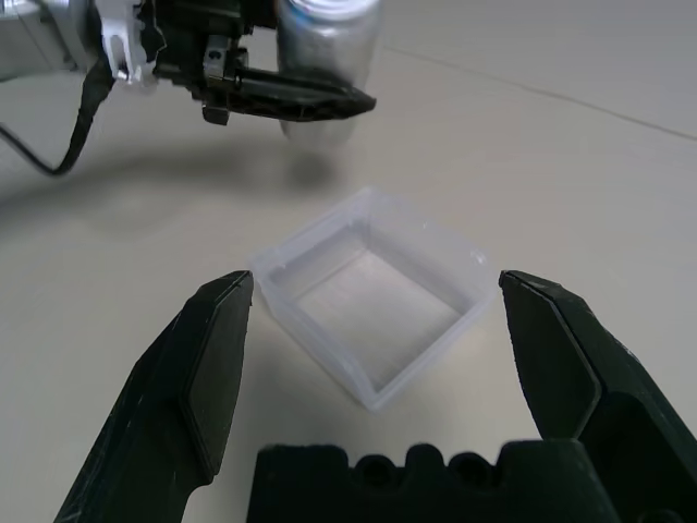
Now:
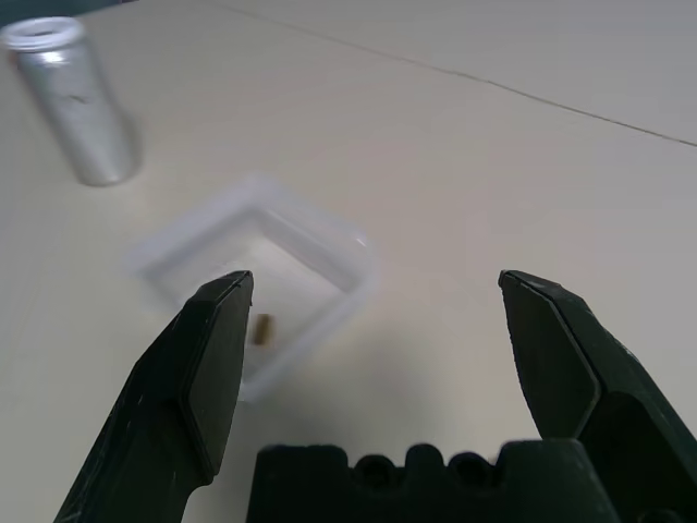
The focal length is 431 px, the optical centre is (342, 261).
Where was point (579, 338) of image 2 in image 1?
on the gripper
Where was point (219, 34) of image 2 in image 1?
hidden
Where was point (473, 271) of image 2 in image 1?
hidden
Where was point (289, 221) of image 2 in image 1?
[394, 235]
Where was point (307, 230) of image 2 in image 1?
[413, 245]
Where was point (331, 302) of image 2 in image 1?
[442, 320]
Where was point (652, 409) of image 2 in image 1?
on the gripper
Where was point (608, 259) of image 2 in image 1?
out of view
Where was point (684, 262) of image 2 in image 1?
out of view
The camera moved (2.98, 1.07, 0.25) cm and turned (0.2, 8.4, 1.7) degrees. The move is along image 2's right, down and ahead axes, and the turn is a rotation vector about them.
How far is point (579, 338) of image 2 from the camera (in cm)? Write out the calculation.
Same point in image 1: it moves with the camera, so can't triangulate
Depth ≈ 8.8 cm
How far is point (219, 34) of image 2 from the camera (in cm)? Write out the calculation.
Same point in image 1: hidden, so can't triangulate
Depth ≈ 63.0 cm
